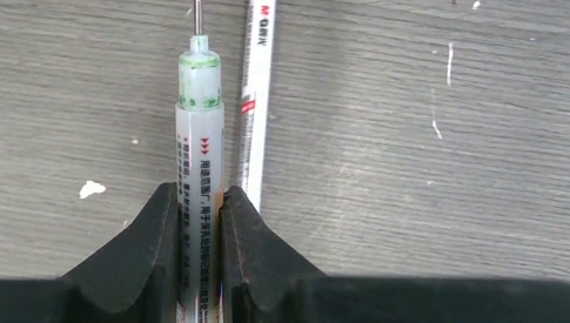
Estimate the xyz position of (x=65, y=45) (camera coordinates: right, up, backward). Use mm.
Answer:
(-87, 46, -189)

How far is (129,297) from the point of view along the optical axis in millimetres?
67

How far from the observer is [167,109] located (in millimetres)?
199

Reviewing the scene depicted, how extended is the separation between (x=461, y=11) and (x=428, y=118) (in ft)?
0.143

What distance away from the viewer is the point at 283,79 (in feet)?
0.668

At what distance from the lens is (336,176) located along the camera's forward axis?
0.213 m

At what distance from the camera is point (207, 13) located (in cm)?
19.5

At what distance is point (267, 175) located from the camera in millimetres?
209

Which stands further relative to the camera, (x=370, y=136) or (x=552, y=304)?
(x=370, y=136)

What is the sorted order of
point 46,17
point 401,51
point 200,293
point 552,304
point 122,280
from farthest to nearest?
point 401,51
point 46,17
point 200,293
point 122,280
point 552,304

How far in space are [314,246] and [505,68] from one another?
0.105 m

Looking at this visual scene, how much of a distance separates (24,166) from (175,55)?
77 millimetres

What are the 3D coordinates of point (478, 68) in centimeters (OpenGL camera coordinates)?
(7.6, 3.7, -21.4)

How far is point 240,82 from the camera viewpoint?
20.2cm

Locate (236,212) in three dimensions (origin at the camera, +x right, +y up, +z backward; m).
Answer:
(-0.011, -0.012, -0.118)

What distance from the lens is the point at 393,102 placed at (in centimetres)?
21.1

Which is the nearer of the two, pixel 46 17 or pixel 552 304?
pixel 552 304

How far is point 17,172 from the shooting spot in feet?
0.638

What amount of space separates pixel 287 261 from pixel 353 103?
0.129 m

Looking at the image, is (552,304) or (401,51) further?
(401,51)

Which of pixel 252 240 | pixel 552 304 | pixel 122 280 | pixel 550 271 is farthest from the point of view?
pixel 550 271

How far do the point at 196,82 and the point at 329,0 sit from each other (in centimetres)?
10.1
